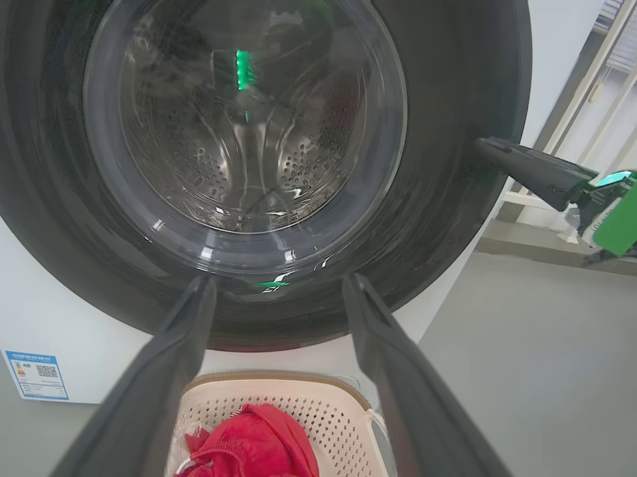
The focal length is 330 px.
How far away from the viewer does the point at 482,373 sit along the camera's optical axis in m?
0.781

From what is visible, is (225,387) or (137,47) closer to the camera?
(137,47)

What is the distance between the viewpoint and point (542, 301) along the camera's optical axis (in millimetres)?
1137

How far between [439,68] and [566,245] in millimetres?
1580

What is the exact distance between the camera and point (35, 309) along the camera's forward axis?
0.343 metres

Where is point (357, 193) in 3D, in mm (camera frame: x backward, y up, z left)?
(-353, 48, -42)

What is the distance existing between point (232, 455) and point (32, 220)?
32.4 cm

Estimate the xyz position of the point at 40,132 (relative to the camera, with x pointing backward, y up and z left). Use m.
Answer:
(-0.234, 0.088, 0.230)

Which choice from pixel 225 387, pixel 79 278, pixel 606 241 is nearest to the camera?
pixel 606 241

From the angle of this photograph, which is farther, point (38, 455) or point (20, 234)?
point (38, 455)

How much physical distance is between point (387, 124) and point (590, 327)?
1.161 meters

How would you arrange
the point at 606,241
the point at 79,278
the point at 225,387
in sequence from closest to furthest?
the point at 606,241, the point at 79,278, the point at 225,387

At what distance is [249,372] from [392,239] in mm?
278

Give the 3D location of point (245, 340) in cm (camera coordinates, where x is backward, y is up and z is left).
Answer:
(-37.5, -12.1, 8.6)

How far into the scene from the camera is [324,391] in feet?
1.579

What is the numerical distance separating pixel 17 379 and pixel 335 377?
462mm

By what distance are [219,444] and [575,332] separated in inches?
43.40

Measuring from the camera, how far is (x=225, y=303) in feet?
1.176

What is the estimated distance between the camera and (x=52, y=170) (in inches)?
9.86

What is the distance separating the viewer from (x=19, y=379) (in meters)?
0.400

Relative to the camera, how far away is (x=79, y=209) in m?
0.274

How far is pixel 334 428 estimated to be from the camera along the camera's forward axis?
49.7cm

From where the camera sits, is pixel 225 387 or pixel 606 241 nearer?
pixel 606 241
